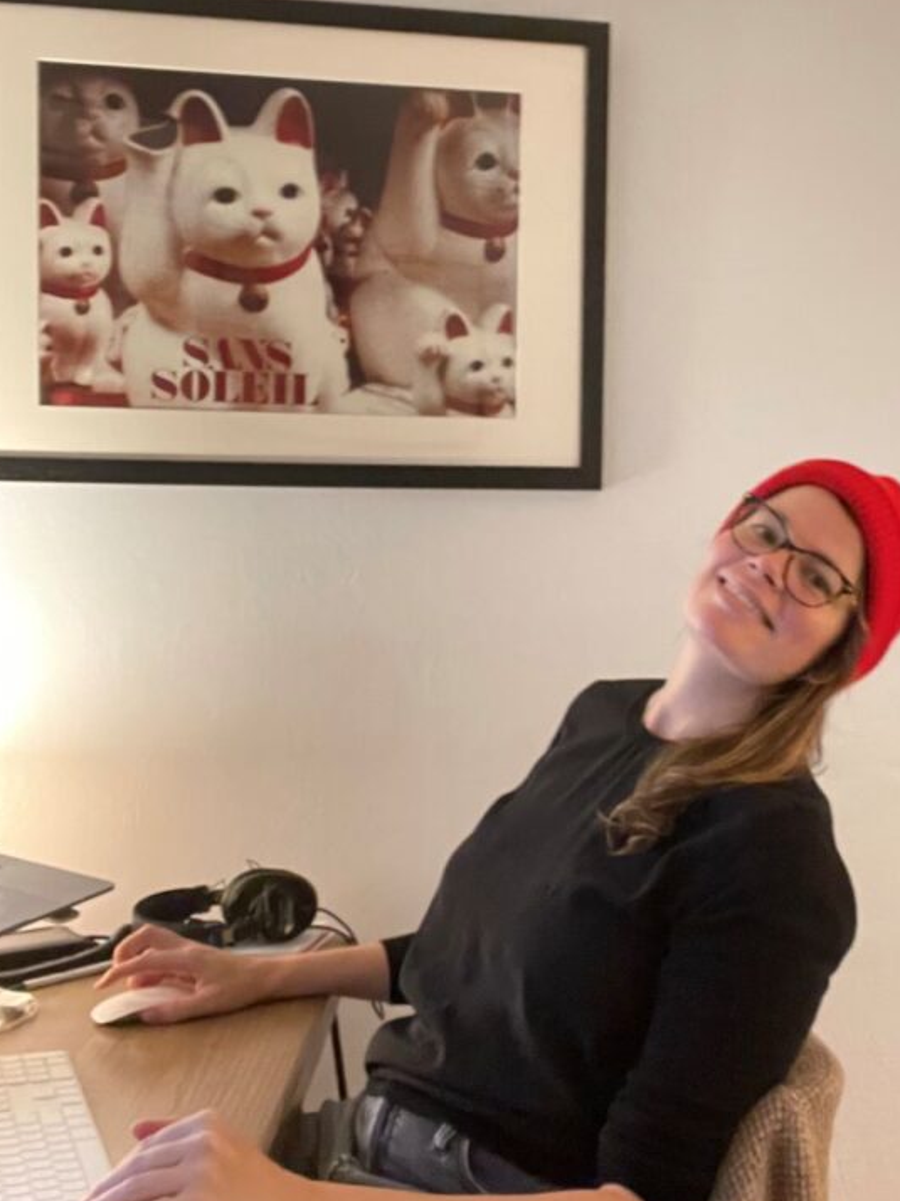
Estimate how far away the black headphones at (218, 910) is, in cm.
162.1
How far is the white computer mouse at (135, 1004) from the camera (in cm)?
136.2
